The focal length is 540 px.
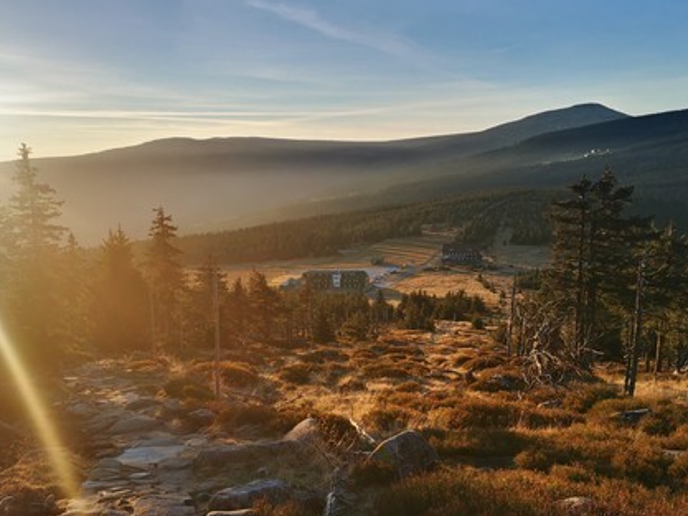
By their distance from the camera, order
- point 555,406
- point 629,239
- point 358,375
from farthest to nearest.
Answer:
1. point 358,375
2. point 629,239
3. point 555,406

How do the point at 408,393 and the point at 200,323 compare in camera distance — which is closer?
the point at 408,393

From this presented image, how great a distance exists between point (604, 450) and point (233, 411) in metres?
11.7

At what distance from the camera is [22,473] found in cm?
1329

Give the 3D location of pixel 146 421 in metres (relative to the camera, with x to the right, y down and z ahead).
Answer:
(-6.88, 5.70, 19.16)

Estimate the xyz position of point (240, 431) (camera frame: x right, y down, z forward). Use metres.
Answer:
(-3.34, 5.60, 17.66)

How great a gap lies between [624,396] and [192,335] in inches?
1624

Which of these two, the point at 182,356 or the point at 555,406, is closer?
the point at 555,406

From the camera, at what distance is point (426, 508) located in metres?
9.31

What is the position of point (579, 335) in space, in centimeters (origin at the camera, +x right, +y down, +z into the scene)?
(1450, 477, 3294)

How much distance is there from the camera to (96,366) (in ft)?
116

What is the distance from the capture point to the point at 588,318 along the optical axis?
3372cm

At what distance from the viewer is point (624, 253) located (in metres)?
33.9

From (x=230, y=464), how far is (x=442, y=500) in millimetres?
6187

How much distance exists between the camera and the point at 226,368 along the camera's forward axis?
32.7 m

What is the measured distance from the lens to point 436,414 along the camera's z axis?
18780mm

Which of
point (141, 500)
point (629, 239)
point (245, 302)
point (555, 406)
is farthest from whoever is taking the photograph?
point (245, 302)

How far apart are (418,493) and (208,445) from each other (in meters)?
8.40

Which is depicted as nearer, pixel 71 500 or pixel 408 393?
pixel 71 500

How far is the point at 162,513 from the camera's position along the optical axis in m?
10.8

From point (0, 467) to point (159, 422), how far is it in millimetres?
5877

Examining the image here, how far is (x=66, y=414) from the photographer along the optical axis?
66.7ft

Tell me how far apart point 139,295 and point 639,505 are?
1800 inches
